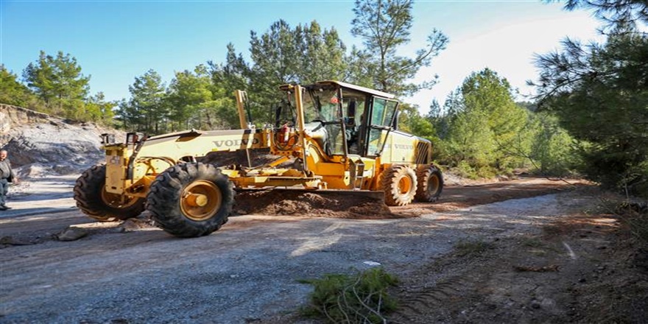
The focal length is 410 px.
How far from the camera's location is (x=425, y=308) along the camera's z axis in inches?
132

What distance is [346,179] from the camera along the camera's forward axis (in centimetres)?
930

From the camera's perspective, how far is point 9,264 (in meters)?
4.62

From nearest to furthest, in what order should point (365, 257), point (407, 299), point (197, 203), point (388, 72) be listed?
1. point (407, 299)
2. point (365, 257)
3. point (197, 203)
4. point (388, 72)

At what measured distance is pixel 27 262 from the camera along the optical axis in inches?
186

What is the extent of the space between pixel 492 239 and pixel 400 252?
1715 mm

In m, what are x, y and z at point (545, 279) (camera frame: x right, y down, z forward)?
(2.23, 1.18, 4.14)

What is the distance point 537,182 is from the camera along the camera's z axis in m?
21.5

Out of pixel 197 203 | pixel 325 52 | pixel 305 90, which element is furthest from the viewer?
pixel 325 52

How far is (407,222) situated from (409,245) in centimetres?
208

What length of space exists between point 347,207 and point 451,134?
17.5 meters

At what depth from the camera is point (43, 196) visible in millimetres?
13273

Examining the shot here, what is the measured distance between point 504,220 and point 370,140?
3523mm

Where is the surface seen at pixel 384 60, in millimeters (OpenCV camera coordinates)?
(3311, -5519, 22406)

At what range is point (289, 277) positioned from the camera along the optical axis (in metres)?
4.18

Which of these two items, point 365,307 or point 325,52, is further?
point 325,52

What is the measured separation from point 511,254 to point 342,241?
7.30 ft

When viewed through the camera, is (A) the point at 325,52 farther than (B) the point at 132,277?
Yes

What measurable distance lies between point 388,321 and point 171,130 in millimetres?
41825

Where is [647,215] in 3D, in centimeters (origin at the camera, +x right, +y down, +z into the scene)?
(385, 63, 489)

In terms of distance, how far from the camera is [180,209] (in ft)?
19.2

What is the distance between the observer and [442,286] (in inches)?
154

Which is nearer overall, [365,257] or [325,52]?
[365,257]
